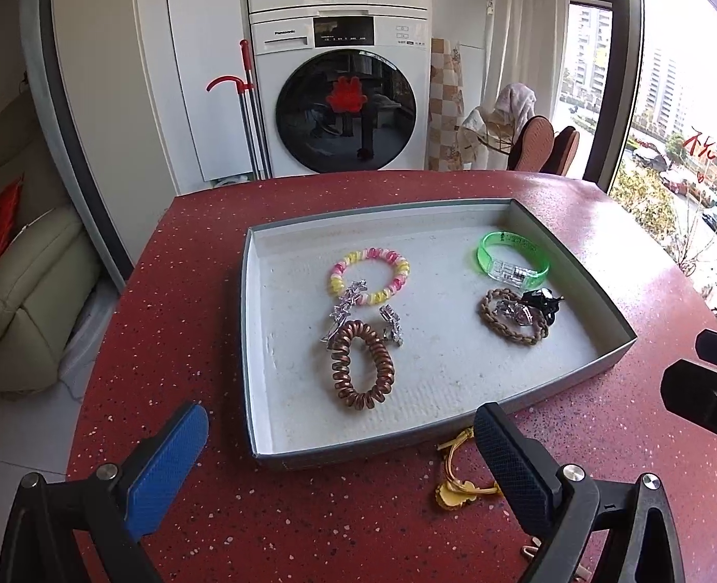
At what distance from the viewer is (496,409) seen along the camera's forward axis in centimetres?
9.7

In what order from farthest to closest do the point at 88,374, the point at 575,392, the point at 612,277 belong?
the point at 88,374 > the point at 612,277 > the point at 575,392

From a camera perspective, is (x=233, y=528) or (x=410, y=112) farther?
(x=410, y=112)

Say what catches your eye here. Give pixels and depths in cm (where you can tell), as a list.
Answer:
- grey tray (254, 352)
- yellow beaded hair tie (461, 476)
- pink-yellow coil bracelet (370, 275)
- braided tan band (510, 318)
- green bangle (513, 258)
- washing machine (342, 93): 93.9 cm

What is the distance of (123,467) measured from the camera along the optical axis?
58mm

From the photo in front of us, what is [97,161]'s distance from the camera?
0.630 m

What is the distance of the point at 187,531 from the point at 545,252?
38.0 centimetres

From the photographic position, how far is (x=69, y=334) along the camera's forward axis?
2.358 feet

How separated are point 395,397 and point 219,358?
0.436 feet

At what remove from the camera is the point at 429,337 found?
0.752ft

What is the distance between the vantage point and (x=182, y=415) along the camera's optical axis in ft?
0.290

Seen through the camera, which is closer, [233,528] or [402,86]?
[233,528]

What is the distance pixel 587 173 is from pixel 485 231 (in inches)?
35.75

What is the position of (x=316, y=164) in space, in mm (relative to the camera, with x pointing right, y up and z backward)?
(-152, 479, -1125)

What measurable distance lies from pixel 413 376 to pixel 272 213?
0.261 metres

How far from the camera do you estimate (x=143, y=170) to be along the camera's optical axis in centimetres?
70.5

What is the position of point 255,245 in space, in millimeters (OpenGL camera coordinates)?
(-97, 44, -290)

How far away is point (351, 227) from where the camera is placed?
0.306 m
